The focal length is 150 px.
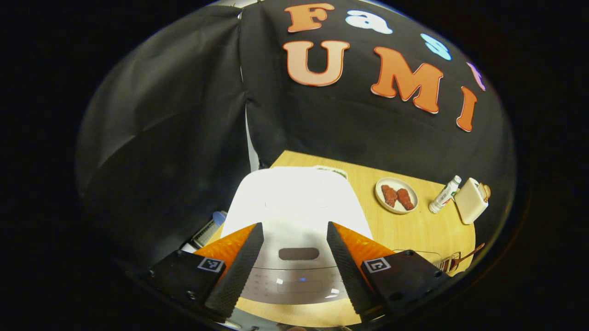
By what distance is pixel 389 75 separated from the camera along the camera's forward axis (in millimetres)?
402

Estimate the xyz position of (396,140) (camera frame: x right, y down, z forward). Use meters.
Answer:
(0.476, -0.137, 0.570)

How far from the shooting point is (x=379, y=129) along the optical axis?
578 millimetres

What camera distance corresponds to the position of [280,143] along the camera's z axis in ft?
2.829

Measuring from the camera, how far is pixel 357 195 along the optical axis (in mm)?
426

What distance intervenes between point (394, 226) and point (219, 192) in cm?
97.9

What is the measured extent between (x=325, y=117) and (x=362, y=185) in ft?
1.294

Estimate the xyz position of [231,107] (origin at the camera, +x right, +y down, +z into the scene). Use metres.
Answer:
(-0.361, -0.375, 0.705)

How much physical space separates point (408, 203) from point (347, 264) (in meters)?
0.440

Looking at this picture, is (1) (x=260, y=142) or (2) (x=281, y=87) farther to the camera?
(1) (x=260, y=142)

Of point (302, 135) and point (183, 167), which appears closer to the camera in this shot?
point (183, 167)

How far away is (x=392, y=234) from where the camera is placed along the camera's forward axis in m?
0.286

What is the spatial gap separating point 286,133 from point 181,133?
546mm

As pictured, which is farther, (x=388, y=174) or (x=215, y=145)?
(x=215, y=145)

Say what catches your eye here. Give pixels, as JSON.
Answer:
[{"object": "small bottle", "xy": [444, 194]}, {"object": "white rice cooker", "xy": [294, 202]}, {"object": "toaster", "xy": [470, 200]}]

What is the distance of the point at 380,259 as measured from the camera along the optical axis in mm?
64

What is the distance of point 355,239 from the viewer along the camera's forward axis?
10.8cm

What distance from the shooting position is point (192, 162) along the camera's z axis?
60.7cm
